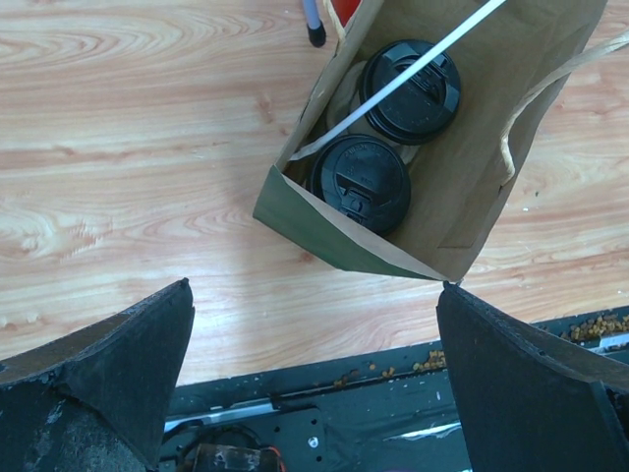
Question: Give me the range from the camera to the white wrapped straw at column 475, row 22. Use millimeters. Format: JSON
Answer: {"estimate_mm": 268}

Question: Give me the range from the camera to pixel column 582, row 226. Use millimeters. Format: JSON
Answer: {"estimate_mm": 526}

Question: Give me the range from the camera to pixel column 523, row 219. Use millimeters. Format: JSON
Answer: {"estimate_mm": 515}

Question: Give me the range from the camera to pixel column 494, row 187. Use millimeters. Format: JSON
Answer: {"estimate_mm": 235}

